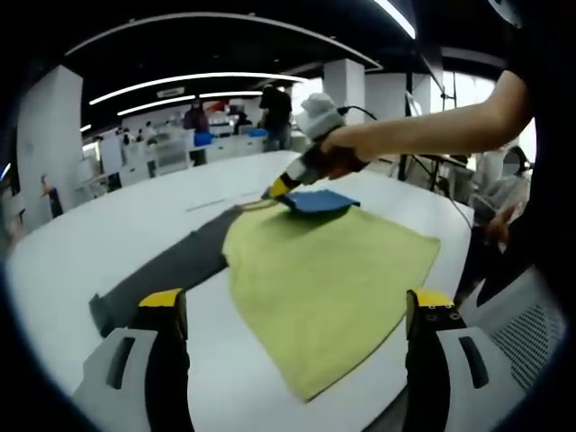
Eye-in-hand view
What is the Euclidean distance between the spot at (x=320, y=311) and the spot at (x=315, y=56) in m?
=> 5.116
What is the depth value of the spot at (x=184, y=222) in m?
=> 0.403
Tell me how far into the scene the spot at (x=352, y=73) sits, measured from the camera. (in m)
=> 3.552
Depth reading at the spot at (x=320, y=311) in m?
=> 0.209
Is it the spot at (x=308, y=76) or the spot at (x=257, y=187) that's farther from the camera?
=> spot at (x=308, y=76)
